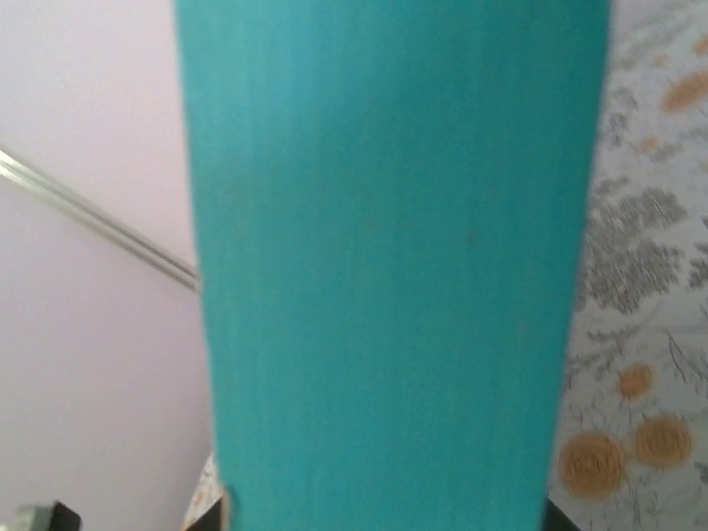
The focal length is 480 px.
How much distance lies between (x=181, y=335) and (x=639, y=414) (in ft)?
2.47

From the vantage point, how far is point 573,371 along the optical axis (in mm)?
312

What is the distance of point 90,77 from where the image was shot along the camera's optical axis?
639 mm

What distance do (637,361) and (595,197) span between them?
0.529 ft

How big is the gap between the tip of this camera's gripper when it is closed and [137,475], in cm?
74.1

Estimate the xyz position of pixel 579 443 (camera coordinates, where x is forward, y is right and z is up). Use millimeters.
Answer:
(281, 134, -106)

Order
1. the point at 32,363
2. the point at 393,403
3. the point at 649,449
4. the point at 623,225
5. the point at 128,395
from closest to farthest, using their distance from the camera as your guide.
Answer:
the point at 393,403
the point at 649,449
the point at 623,225
the point at 32,363
the point at 128,395

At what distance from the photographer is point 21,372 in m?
0.67

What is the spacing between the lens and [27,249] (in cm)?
74.3

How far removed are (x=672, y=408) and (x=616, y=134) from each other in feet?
0.85

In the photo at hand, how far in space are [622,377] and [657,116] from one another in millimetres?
235

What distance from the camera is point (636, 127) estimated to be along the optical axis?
15.85 inches

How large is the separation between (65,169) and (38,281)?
187 millimetres

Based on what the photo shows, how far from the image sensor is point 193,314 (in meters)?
0.88

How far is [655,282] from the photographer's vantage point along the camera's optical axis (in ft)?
1.00

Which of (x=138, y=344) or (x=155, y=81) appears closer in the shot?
(x=155, y=81)

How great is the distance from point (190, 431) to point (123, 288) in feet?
0.90

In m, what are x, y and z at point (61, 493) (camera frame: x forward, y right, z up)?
(0.630, -0.397, -0.310)

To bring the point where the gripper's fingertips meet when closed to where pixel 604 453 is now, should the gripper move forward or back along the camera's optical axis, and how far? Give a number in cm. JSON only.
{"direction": "forward", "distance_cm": 17.2}

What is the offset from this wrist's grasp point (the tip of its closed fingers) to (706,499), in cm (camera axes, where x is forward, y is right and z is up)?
(12.3, 16.2, -7.3)

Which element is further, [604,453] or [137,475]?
[137,475]

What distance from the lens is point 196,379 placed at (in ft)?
2.71

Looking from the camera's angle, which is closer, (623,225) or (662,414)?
(662,414)

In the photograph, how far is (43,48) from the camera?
61.8cm

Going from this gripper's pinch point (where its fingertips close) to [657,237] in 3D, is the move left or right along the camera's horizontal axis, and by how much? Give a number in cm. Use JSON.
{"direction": "right", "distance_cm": 20.6}

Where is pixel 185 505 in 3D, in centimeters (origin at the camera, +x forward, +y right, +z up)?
(72.1, -26.1, -37.0)

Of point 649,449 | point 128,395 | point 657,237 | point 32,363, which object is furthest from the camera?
point 128,395
